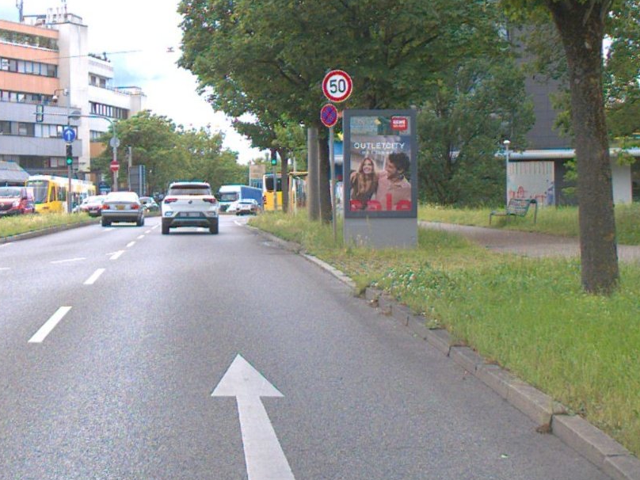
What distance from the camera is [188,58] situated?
1380 inches

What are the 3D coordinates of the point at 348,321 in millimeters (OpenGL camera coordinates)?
(276, -761, -12730)

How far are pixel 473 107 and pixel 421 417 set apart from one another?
214 feet

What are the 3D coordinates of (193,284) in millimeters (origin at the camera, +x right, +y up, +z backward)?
(-1687, -568, -17097)

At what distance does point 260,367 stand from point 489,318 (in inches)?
86.9

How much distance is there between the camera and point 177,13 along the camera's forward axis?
34001 mm

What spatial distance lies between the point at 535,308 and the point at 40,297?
22.1ft

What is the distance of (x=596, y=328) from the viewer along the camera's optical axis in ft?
31.5

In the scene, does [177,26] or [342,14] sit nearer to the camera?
[342,14]

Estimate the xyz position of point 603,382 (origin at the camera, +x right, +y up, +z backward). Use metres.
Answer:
(1.73, -0.82, -8.07)

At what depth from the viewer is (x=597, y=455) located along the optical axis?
23.3 feet

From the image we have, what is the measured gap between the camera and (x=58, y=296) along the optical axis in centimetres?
1524

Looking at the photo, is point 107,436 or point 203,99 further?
point 203,99

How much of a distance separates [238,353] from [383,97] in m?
17.8

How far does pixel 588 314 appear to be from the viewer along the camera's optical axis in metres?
10.3

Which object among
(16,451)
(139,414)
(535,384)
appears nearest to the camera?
(16,451)

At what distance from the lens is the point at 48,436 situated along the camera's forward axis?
7.30 m

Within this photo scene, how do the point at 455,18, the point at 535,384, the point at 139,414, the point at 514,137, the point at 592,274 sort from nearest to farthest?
the point at 139,414
the point at 535,384
the point at 592,274
the point at 455,18
the point at 514,137

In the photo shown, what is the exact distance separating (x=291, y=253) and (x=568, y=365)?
51.5 feet

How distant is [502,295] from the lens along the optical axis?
500 inches

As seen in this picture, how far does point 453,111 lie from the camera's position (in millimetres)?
71417

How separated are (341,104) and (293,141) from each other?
15526 millimetres

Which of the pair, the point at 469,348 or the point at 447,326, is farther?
the point at 447,326
